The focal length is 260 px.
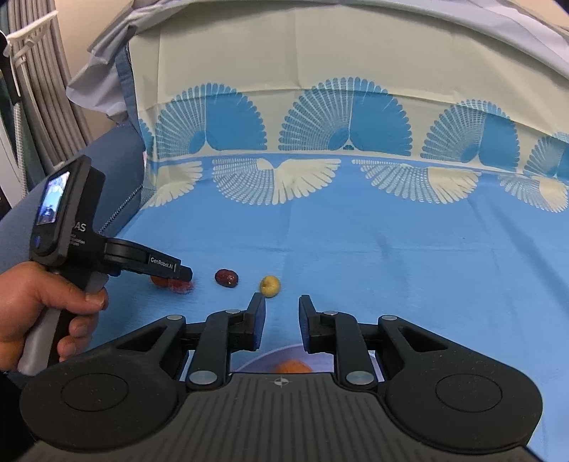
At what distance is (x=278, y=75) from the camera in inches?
17.76

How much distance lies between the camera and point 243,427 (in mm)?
42

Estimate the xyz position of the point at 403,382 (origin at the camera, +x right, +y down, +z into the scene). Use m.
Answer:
(0.029, 0.034, 0.052)

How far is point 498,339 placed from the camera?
0.694ft

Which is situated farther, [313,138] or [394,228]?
[313,138]

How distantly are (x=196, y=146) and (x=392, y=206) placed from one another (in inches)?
16.61

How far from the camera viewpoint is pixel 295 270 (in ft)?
1.14

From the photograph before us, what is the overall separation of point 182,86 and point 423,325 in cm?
60.5

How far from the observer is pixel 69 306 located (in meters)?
0.16

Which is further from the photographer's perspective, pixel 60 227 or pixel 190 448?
pixel 60 227

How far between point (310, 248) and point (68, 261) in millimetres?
296

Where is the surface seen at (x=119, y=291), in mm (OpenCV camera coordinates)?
(-251, 83, 351)

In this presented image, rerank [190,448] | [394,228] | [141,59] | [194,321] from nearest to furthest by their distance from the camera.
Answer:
[190,448] < [194,321] < [394,228] < [141,59]

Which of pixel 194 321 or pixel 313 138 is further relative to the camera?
pixel 313 138

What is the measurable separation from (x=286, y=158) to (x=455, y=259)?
376mm

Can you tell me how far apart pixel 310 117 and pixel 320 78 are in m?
0.08

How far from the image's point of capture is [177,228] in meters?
0.45

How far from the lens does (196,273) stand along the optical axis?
0.37 meters

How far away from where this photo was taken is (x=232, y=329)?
0.10 m

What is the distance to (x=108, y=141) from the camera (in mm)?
488

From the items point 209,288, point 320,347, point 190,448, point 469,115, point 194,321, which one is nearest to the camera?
point 190,448

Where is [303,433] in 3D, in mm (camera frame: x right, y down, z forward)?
(4, 37, 41)

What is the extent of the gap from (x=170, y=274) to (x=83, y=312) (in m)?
0.09
